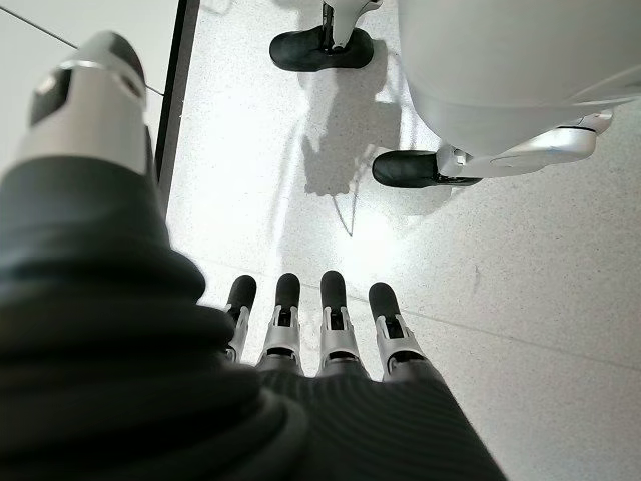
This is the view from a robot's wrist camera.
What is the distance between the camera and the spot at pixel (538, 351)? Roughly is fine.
~58 centimetres
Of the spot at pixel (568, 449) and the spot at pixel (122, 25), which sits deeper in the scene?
the spot at pixel (568, 449)
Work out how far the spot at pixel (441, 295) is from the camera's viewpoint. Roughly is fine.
~59 centimetres
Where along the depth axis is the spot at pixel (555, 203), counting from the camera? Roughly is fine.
~57 centimetres
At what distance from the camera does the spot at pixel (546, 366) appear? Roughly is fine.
~58 centimetres
